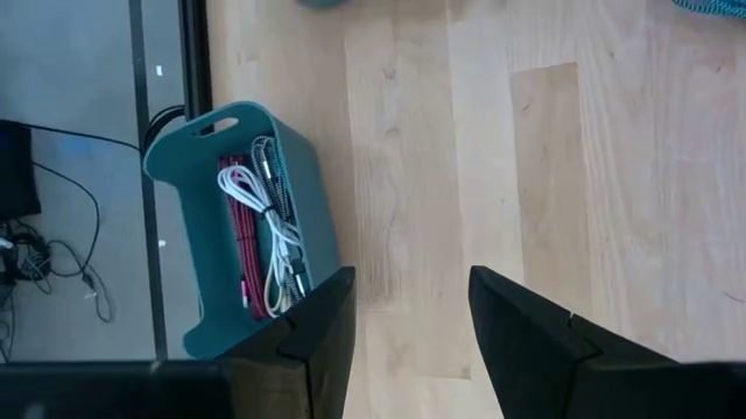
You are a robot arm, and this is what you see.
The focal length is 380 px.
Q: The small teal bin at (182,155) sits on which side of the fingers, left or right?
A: Left.
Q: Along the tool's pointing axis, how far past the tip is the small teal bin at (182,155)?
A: 9.7 inches.
